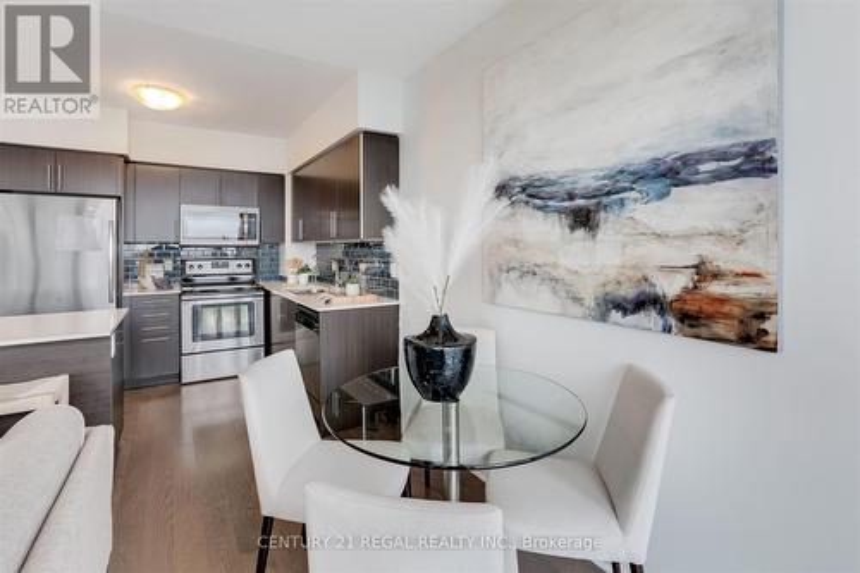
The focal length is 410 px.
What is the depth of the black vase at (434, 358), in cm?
147.1
